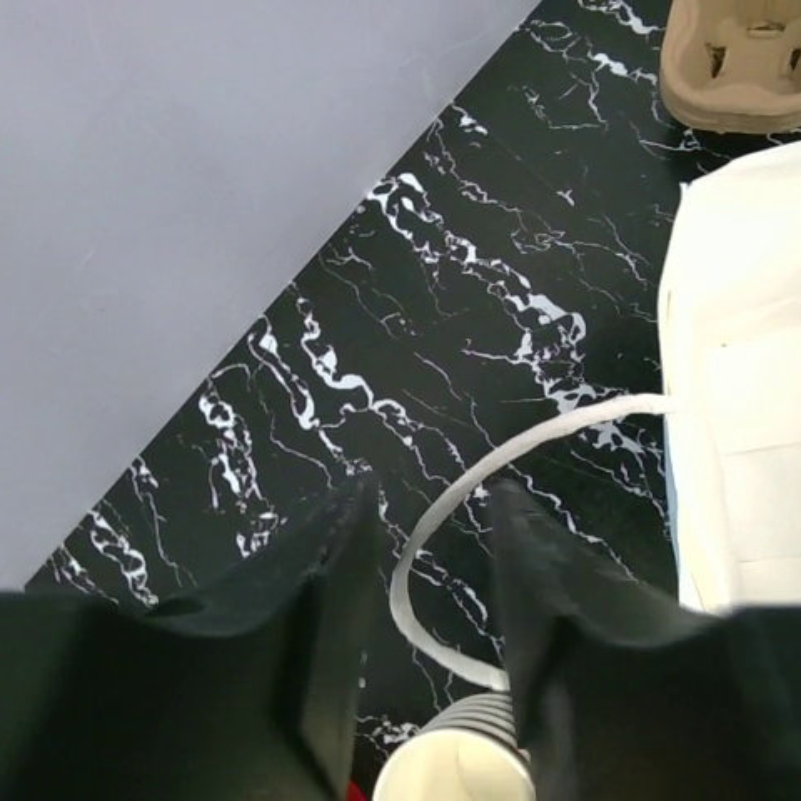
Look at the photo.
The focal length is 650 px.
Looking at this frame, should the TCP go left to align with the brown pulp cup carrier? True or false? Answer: False
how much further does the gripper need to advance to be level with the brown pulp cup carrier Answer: Around 0.351m
